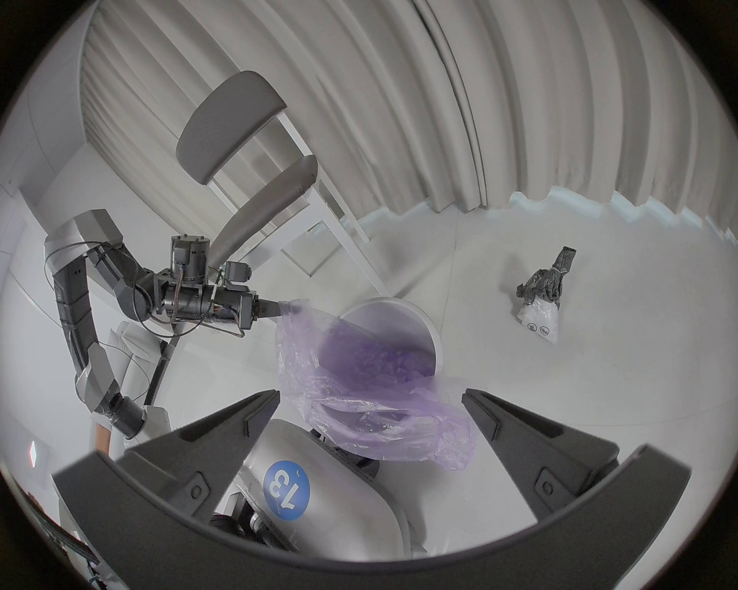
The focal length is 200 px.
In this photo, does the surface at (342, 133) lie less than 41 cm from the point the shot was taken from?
Nope.
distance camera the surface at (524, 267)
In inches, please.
Roughly 18.8 in.
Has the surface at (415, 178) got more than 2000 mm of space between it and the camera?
Nope.
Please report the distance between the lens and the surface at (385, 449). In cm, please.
Its depth is about 20.2 cm.
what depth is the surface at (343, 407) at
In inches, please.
I'd say 9.5 in.
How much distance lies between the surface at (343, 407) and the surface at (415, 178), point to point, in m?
About 0.848 m.
